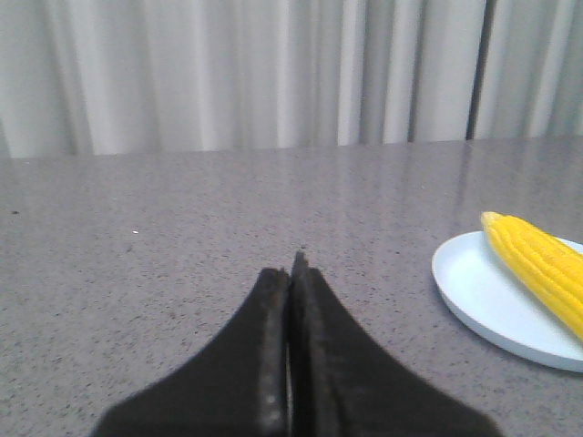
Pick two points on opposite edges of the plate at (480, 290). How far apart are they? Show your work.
Physical span ≈ 14.4 cm
Opposite edges: (442, 244), (553, 367)
Span in pixels = sqrt((553 - 442)^2 + (367 - 244)^2) = 166 px
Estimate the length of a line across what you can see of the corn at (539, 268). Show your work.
Physical span ≈ 4.8 cm
Opposite edges: (524, 284), (563, 244)
Span in pixels = sqrt((563 - 524)^2 + (284 - 244)^2) = 56 px
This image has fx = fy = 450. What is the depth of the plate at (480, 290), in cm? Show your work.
Distance = focal length * physical span / span in pixels = 450 * 14.4 / 166 = 39.0 cm
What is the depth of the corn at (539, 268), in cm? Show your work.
Distance = focal length * physical span / span in pixels = 450 * 4.8 / 56 = 38.6 cm
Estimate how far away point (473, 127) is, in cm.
83.6
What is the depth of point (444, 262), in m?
0.419
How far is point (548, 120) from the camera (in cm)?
84.0
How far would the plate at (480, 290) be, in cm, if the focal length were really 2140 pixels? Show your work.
Distance = focal length * physical span / span in pixels = 2140 * 14.4 / 166 = 185.6 cm
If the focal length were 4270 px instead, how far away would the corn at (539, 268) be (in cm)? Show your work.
Distance = focal length * physical span / span in pixels = 4270 * 4.8 / 56 = 366.0 cm
